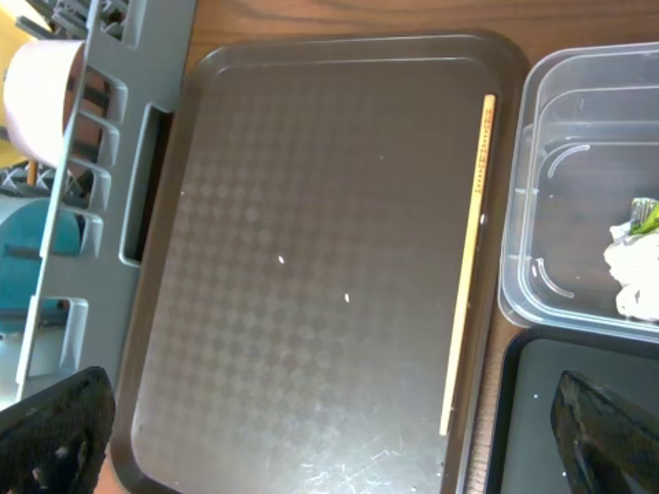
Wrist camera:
**I'd like to know the distance between the surface at (209, 457) and the surface at (633, 109). (Unit: centimeters)**
39.2

**Between the surface at (611, 390) and the surface at (175, 88), which is further from where the shot was taken?**
surface at (175, 88)

**How much farther off is the surface at (209, 457) than the surface at (540, 217)? (Unit: centimeters)**
6.8

**How far is the surface at (348, 235) from where the picture was taken? (Unit: centimeters)**
34.6

**Looking at this photo, is the surface at (153, 361) or the surface at (633, 109) farther from where the picture was taken?**
surface at (153, 361)

**how far apart the surface at (348, 235) and the surface at (175, 88)
(Unit: centimeters)**
23.6

